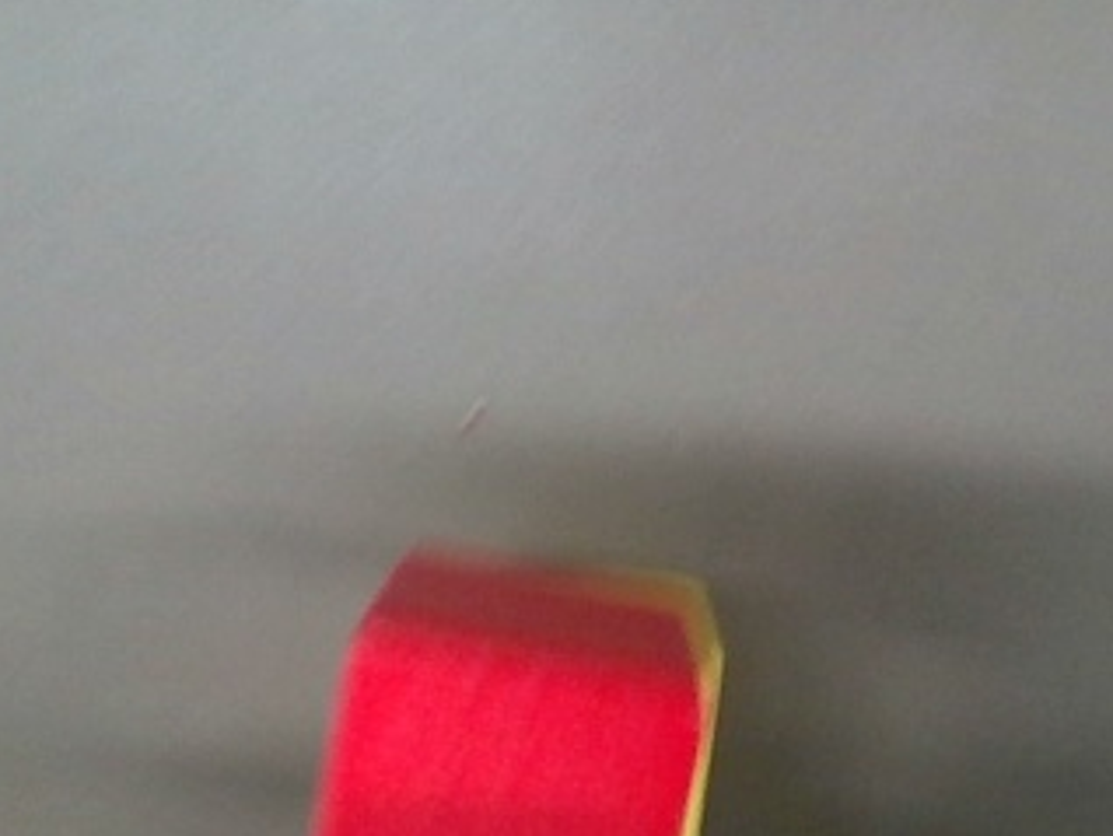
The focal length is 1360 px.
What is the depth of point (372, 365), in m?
0.277
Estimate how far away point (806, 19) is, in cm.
26.4
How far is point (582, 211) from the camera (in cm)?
27.1
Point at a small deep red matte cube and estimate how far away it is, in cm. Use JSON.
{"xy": [523, 736], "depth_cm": 18.9}
